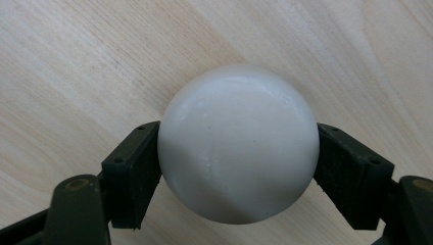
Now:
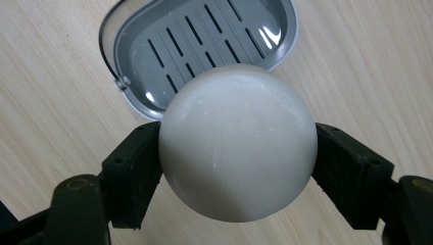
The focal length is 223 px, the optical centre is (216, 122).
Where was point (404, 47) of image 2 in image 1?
out of view
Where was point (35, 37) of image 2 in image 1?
out of view
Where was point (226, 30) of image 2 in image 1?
out of view
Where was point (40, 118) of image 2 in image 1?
out of view
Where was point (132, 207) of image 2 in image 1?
on the gripper
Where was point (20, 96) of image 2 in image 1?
out of view
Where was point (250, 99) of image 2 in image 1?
moved
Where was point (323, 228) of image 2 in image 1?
out of view
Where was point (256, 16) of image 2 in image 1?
out of view
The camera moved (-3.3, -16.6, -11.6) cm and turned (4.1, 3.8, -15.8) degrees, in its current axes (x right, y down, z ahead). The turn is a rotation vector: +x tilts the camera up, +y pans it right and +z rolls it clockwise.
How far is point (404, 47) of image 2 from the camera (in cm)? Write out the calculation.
Same point in image 1: out of view, so can't triangulate
Depth by eye ≈ 19.7 cm
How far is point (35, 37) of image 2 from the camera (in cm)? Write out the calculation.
Same point in image 1: out of view, so can't triangulate
Depth by eye ≈ 19.0 cm
